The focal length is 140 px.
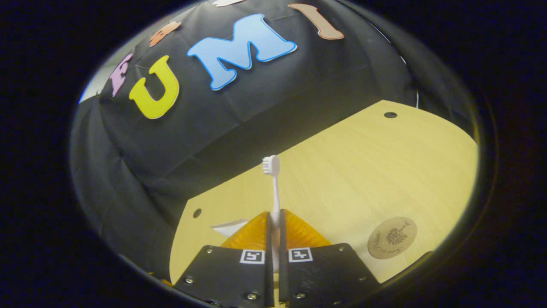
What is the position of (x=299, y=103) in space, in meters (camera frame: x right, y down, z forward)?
(0.112, -0.270, 0.465)

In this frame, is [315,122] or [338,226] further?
[315,122]

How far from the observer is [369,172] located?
0.270 meters

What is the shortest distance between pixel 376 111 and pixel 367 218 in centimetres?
52.6

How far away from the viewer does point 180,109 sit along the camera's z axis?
459mm

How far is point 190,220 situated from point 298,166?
550mm

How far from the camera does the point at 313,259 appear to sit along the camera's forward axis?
0.204ft

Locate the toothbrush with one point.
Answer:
(274,188)

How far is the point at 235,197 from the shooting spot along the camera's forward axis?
1.686 ft

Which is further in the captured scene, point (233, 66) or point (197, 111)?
point (197, 111)

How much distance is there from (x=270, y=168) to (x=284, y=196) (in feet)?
0.768

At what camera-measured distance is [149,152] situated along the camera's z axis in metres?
0.572

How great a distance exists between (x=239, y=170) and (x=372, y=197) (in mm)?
575

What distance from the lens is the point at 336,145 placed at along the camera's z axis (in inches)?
16.77

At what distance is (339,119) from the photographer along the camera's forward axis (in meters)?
0.521

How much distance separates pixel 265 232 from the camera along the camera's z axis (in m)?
0.104

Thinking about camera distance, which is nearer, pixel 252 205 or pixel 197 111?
pixel 252 205

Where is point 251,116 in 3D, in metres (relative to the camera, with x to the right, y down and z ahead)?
(-0.066, -0.216, 0.497)
